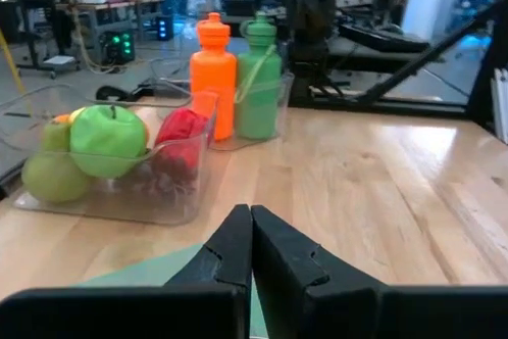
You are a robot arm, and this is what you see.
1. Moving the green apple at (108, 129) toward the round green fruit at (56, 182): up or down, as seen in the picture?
Down
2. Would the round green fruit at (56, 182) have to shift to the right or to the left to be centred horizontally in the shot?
Right
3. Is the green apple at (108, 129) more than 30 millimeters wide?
Yes
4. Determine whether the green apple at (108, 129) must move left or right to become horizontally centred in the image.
Right
